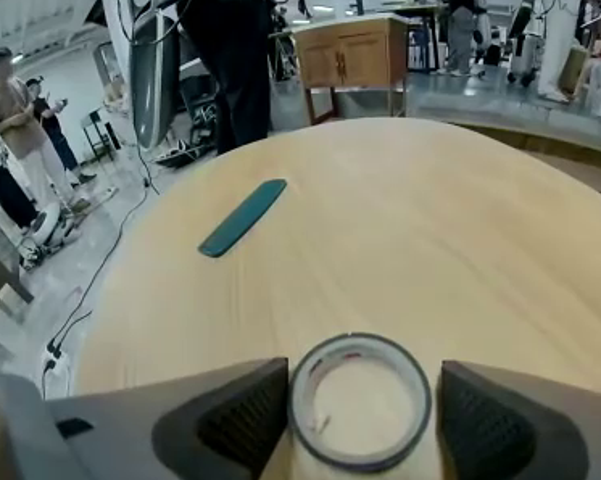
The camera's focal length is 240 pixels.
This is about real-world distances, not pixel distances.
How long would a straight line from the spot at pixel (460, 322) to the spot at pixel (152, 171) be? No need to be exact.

It comes to 2.6m.

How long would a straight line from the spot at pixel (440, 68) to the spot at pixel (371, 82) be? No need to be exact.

It comes to 2.0m.

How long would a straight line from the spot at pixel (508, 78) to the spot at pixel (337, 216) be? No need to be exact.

It comes to 3.0m.

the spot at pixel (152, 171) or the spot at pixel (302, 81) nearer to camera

The spot at pixel (302, 81) is closest.

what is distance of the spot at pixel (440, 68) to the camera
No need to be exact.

Roughly 2.2m.

